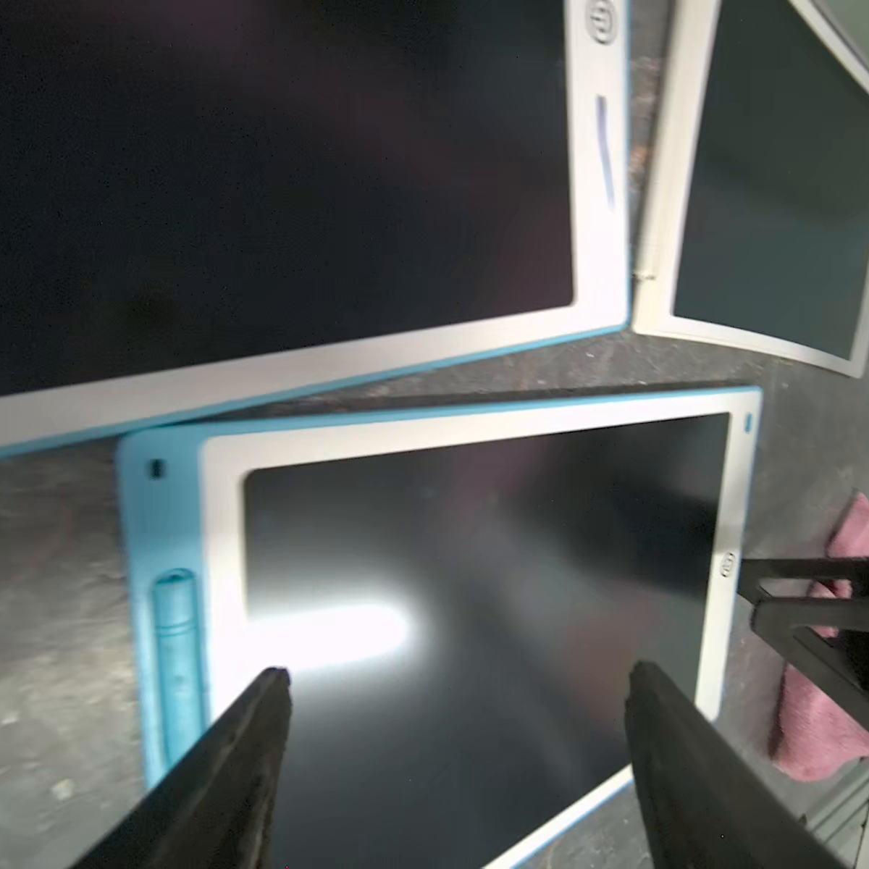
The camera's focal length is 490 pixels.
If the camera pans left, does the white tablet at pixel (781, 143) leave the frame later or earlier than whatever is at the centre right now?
Earlier.
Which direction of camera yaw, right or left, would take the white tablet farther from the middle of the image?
Left.
